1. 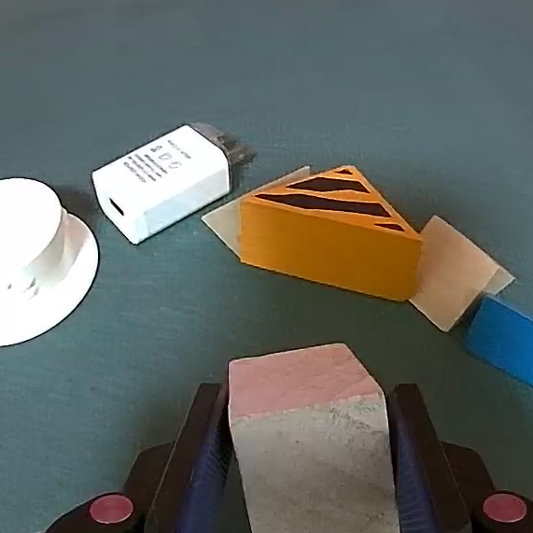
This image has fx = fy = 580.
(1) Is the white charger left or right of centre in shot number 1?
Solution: left
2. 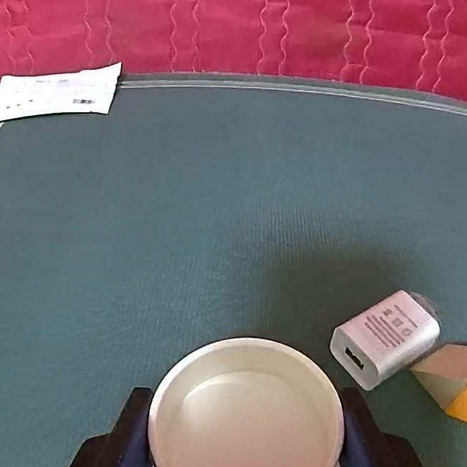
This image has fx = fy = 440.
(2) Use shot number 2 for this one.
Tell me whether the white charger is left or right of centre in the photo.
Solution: right
